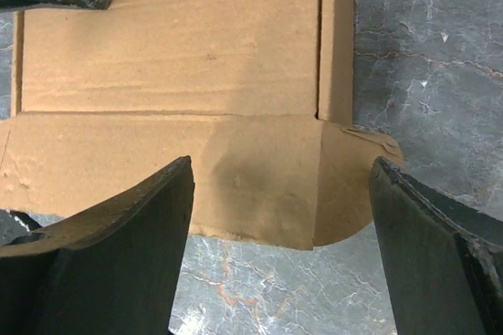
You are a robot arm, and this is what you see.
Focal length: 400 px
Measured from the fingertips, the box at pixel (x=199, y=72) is 5.7 centimetres away.
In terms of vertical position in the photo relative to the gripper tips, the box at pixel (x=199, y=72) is further up.
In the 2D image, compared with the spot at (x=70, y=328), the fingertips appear higher.
